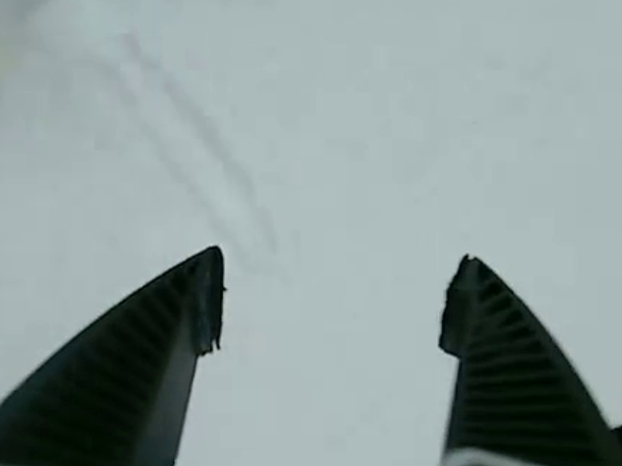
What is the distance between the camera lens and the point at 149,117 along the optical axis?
0.193 metres

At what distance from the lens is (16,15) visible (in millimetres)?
164

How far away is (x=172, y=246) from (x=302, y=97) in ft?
0.229

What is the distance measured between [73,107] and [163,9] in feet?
0.128

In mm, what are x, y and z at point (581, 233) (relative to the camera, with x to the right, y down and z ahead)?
(117, 0, 289)

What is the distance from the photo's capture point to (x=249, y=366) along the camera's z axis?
27.5 centimetres

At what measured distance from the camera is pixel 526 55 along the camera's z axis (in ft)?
0.754

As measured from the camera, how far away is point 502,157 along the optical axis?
0.824ft

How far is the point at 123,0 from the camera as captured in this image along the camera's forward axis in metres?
0.172

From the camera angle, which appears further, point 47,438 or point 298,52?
point 298,52

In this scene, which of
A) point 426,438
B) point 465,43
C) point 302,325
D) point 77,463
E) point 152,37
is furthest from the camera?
point 426,438

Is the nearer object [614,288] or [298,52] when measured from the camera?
[298,52]

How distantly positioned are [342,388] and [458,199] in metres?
0.105

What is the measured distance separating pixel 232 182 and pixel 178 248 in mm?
32

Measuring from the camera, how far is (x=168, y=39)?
0.182 m

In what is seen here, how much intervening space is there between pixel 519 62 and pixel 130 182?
0.141 metres

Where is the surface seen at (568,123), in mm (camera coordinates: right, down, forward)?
(99, -42, 254)

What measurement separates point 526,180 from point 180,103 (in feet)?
0.471

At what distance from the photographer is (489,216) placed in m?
0.266

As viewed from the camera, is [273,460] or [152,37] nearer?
[152,37]

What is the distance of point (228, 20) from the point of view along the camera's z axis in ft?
0.606

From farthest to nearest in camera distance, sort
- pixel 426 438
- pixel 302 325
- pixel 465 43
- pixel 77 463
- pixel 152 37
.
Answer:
pixel 426 438 > pixel 302 325 > pixel 465 43 > pixel 152 37 > pixel 77 463

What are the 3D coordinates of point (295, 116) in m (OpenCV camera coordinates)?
(-0.005, -0.038, 0.211)
